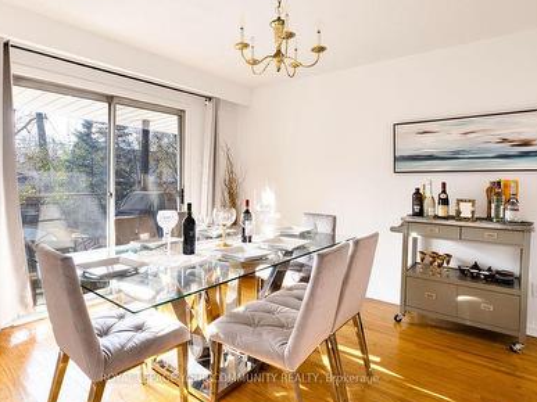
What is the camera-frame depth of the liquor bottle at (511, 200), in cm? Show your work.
Opposite edges: (510, 180), (512, 222)
True size across the line of sight ~ 31.6 cm
Apparent size = sqrt((512 - 510)**2 + (222 - 180)**2) = 42 px
Focal length ~ 340 px
Distance = focal length * true size / apparent size = 340 * 31.6 / 42 = 255.8 cm
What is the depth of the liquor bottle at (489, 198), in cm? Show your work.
Opposite edges: (490, 181), (490, 219)
True size across the line of sight ~ 30.3 cm
Apparent size = 219 - 181 = 38 px
Distance = focal length * true size / apparent size = 340 * 30.3 / 38 = 271.1 cm
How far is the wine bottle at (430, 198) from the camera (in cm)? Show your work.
Opposite edges: (429, 179), (430, 217)
True size across the line of sight ~ 33.4 cm
Apparent size = sqrt((430 - 429)**2 + (217 - 179)**2) = 38 px
Distance = focal length * true size / apparent size = 340 * 33.4 / 38 = 298.8 cm
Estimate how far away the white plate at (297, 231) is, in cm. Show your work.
Opposite edges: (279, 229), (311, 233)
True size across the line of sight ~ 27.8 cm
Apparent size = sqrt((311 - 279)**2 + (233 - 229)**2) = 32 px
Distance = focal length * true size / apparent size = 340 * 27.8 / 32 = 295.4 cm
